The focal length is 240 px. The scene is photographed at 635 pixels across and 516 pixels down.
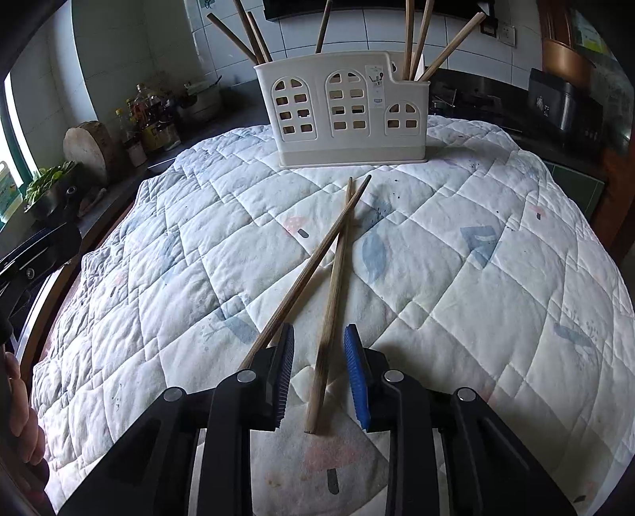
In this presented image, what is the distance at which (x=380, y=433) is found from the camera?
0.103 m

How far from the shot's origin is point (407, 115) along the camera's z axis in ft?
0.739

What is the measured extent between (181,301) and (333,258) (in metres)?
0.130

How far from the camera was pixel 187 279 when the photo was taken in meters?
0.195

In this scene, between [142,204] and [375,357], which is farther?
[142,204]

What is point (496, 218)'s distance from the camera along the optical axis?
0.616 feet

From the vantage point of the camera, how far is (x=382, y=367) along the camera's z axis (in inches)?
3.31

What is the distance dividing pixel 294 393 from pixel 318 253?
3.86 inches

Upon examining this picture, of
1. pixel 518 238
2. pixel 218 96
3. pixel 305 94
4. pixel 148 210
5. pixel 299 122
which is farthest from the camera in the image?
pixel 218 96

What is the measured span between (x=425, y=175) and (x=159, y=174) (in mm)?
745

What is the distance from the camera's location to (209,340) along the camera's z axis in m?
0.152

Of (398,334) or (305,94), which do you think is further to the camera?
(305,94)

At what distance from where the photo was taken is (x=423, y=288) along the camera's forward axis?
0.511ft

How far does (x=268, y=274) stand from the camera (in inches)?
7.24

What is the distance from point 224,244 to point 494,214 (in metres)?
0.267

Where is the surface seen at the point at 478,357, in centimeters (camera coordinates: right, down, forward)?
(9.7, 5.3, 11.7)

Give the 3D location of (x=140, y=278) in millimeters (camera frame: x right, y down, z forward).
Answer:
(-187, 8, 211)
